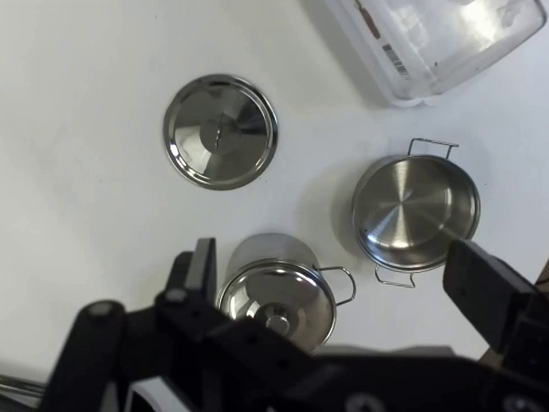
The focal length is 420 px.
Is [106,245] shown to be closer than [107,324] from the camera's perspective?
No

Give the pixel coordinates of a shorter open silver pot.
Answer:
(416, 212)

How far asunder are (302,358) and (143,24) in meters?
0.334

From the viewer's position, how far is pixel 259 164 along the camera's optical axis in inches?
14.66

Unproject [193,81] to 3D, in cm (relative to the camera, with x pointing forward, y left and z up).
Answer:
(35.4, 7.0, 10.6)

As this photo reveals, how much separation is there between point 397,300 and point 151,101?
0.963 ft

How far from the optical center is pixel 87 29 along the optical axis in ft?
1.125

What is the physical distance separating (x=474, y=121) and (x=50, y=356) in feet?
1.541

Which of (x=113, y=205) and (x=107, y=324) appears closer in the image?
(x=107, y=324)

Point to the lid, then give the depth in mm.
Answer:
[283, 294], 336 mm

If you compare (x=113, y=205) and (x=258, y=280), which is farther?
(x=113, y=205)

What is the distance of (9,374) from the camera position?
0.432m

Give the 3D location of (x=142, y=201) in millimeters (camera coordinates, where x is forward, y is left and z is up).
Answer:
(382, 122, 5)

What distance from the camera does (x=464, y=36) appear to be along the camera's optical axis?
0.285 meters

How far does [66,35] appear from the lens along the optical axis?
344mm

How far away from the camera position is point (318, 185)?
1.254 feet

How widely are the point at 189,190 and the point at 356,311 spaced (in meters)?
0.199

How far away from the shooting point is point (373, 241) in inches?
14.68

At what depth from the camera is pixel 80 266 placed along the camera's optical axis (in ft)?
1.307
